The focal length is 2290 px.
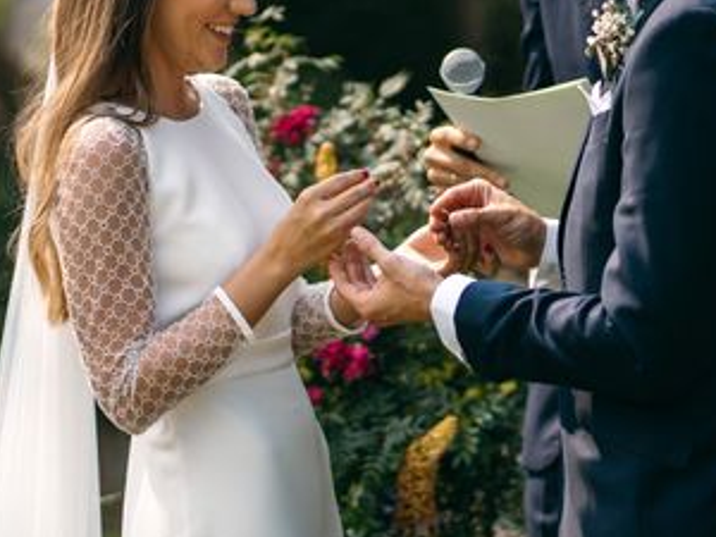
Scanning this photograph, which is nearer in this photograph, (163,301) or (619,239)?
(619,239)

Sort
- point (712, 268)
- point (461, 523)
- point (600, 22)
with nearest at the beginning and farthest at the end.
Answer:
point (712, 268), point (600, 22), point (461, 523)

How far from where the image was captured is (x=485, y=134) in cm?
372

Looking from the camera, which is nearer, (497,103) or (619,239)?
(619,239)

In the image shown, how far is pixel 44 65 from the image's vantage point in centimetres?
416

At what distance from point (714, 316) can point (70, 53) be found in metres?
1.42

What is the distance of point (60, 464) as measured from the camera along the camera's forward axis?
4.13 m

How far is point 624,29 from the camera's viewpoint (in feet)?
11.7

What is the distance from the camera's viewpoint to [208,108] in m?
4.06

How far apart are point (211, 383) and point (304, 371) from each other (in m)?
1.35

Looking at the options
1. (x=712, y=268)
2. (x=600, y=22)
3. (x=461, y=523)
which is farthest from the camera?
(x=461, y=523)

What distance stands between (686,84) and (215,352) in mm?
1067

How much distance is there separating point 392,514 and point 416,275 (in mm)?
1766

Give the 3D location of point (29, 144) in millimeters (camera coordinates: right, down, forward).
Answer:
(-584, -221, 4067)

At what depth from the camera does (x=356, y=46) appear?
470 inches

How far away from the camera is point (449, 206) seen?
3684 mm

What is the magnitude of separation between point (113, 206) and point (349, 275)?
40 centimetres

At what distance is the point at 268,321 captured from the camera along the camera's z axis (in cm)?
398

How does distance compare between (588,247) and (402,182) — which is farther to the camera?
(402,182)

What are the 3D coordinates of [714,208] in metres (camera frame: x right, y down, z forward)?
(0.45, -0.08, 2.90)

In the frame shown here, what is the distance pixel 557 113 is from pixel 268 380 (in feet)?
2.39

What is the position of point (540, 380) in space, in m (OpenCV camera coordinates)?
(0.25, 0.15, 3.10)

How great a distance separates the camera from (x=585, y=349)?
302cm
